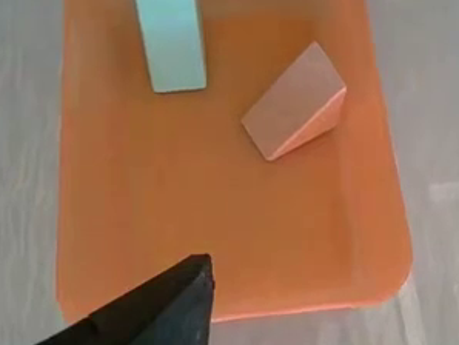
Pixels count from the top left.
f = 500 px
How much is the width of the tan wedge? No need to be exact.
3 centimeters.
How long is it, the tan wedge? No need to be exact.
6 centimeters.
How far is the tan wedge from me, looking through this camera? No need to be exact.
24 centimeters.
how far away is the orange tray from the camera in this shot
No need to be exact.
25 centimeters.
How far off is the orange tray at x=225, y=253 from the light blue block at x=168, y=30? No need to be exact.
11 centimeters.
